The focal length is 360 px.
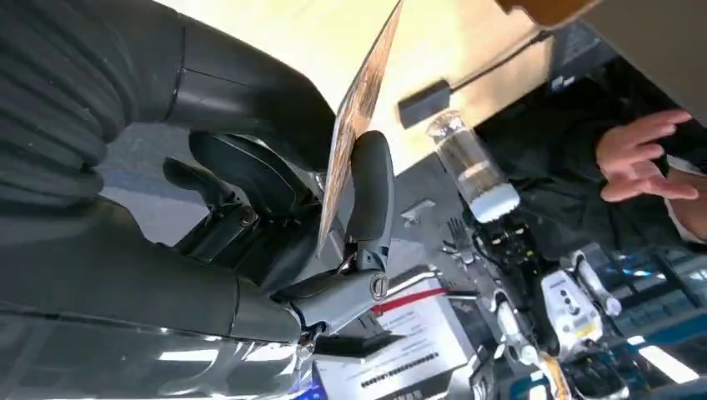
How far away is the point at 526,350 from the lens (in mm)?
1679

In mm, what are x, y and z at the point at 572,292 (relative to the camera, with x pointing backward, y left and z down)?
(-1749, -1066, 437)

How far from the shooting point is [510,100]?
58.9 cm

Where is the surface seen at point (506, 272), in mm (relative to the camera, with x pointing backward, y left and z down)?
(-1899, -805, 367)

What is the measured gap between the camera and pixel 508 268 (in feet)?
6.247

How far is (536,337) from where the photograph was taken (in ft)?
5.649

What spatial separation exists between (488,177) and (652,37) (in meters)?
0.227

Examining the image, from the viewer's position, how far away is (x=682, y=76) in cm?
30.6

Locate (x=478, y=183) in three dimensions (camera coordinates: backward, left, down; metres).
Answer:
(-0.504, -0.174, -0.027)

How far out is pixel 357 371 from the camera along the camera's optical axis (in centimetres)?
600.6

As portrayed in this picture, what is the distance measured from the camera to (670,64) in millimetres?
313

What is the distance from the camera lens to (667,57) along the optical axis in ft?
1.035

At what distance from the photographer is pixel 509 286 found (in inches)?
72.72
